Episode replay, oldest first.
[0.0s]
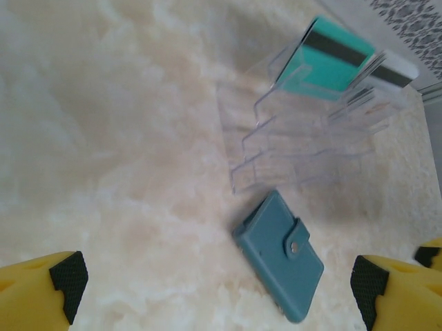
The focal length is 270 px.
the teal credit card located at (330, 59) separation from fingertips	19 centimeters
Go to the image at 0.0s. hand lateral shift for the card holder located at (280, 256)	right by 6 centimeters
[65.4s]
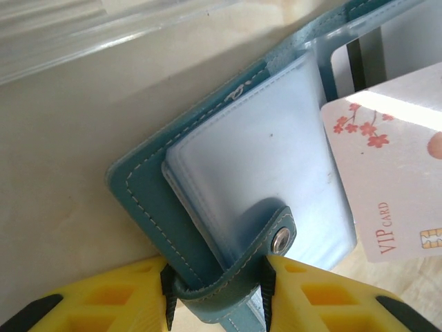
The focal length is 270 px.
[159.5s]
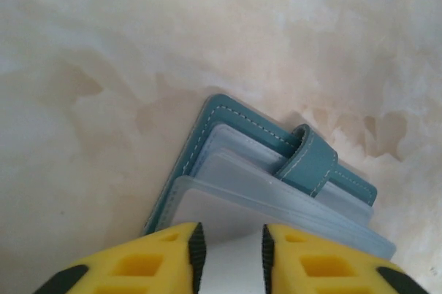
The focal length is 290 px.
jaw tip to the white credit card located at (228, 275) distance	3 centimeters
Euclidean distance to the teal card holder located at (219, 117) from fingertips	4 centimeters
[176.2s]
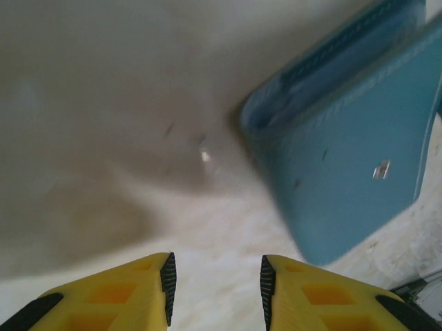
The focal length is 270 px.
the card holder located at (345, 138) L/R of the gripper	right
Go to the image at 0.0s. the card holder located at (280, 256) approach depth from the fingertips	12 centimeters
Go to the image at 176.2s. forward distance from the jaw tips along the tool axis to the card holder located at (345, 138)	2 centimeters
